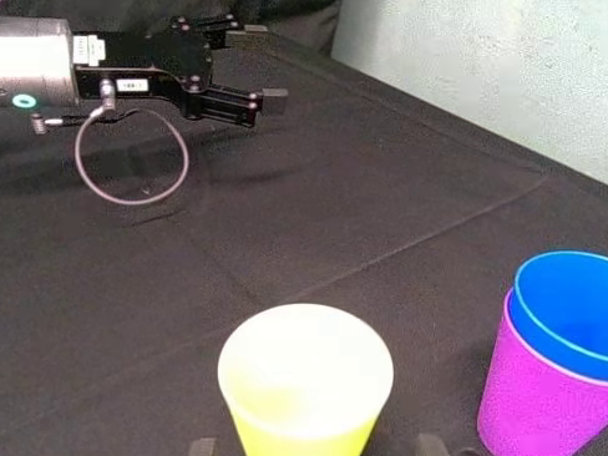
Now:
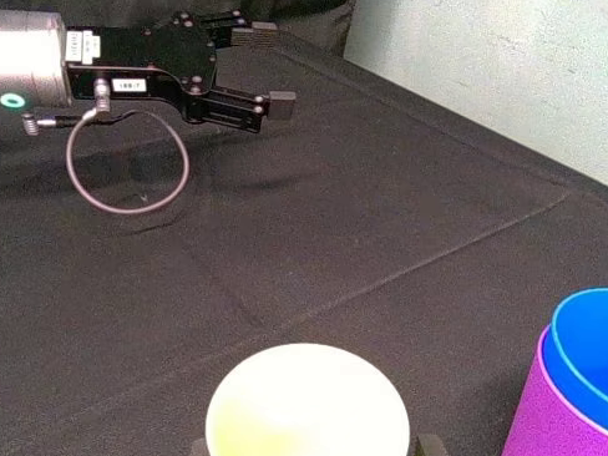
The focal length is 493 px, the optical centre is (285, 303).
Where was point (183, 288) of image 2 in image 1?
[187, 272]
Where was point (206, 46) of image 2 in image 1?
[203, 48]
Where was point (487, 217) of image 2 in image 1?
[468, 203]
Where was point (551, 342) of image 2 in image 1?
[515, 300]
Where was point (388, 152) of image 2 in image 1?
[375, 145]
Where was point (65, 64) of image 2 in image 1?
[73, 66]
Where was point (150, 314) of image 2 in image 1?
[156, 296]
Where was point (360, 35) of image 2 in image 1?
[348, 35]
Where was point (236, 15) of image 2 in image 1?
[229, 18]
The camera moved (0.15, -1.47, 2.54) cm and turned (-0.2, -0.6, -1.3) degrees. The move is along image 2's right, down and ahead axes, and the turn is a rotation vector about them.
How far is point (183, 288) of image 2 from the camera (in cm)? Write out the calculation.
In image 1: (187, 272)
Lens distortion: small
Without the rotation = (187, 272) rotated by (0.2, 0.6, 1.3) degrees = (193, 268)
Shift in y = 268 − 288 = -20 px
Pixels from centre = 268 − 303 = -35 px
Depth = (focal length × move down − pixels from centre × move ahead) ÷ shift = (493 × (-1.47) − (-35) × 2.54) ÷ (-20) = (-724.71 − (-88.9)) ÷ (-20) = -635.81 ÷ (-20) = 31.8 cm
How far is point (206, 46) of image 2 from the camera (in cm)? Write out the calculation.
In image 1: (203, 48)
Lens distortion: small
Without the rotation = (203, 48) rotated by (0.2, 0.6, 1.3) degrees = (214, 44)
Shift in x = 214 − 206 = 8 px, too small to triangulate
Depth ≈ 33.6 cm
